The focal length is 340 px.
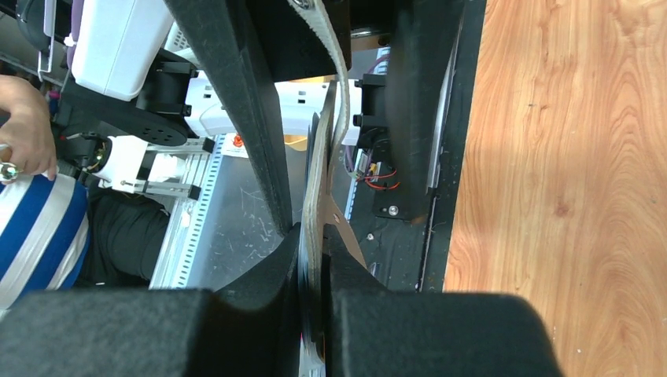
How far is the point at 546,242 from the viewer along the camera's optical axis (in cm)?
37.2

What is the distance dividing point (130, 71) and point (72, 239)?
81.1 cm

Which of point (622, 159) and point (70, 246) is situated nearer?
point (622, 159)

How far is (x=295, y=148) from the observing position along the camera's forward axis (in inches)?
23.33

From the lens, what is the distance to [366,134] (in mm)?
375

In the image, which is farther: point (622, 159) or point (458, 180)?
point (458, 180)

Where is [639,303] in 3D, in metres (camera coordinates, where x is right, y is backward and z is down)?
(0.292, -0.317, 0.111)

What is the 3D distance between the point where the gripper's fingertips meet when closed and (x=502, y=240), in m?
0.326

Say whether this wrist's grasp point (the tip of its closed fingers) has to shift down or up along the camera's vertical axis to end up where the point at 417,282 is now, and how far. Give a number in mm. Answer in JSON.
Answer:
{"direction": "down", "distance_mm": 104}

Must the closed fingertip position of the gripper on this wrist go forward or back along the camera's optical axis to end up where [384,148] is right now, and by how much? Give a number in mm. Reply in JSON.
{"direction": "forward", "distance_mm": 242}

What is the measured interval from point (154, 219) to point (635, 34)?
957mm

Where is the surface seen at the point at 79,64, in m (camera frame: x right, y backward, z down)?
(-0.211, -0.282, -0.103)

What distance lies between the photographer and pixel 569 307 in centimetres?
34.4

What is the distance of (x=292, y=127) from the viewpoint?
374mm

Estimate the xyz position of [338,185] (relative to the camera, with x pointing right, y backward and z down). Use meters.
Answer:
(0.013, -0.545, -0.001)

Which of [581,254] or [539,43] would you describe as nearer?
[581,254]

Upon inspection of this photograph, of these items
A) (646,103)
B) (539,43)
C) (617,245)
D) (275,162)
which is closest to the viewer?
(275,162)

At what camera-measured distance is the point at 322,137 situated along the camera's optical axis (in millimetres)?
113

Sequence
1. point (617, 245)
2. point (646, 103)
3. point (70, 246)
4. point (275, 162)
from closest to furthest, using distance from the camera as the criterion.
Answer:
point (275, 162) < point (617, 245) < point (646, 103) < point (70, 246)

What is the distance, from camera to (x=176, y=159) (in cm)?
82.9

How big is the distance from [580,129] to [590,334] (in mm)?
221

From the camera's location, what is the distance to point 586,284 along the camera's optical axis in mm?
342

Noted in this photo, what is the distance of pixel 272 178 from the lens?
0.117m

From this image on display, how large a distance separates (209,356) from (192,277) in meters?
0.708

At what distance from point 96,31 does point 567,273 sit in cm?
48.3

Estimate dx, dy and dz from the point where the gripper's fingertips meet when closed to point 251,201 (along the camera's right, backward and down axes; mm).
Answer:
(-144, -493, 9)

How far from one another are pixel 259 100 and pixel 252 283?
56 millimetres
